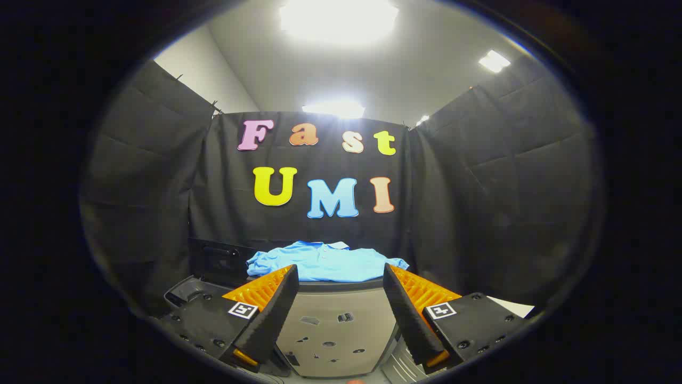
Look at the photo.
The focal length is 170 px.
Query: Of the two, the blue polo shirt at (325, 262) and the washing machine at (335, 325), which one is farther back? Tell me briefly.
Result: The blue polo shirt.
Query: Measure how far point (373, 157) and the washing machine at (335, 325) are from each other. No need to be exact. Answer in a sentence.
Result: It's about 1270 mm.
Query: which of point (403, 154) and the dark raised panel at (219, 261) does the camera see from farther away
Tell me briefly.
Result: Looks like point (403, 154).
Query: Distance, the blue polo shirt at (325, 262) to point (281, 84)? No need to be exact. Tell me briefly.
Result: About 3073 mm, straight-line.
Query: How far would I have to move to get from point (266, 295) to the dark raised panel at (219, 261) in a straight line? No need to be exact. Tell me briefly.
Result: Straight line: 654 mm.
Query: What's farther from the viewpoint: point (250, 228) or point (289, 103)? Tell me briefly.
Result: point (289, 103)
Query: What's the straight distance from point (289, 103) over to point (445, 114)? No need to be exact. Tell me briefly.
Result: About 2860 mm.
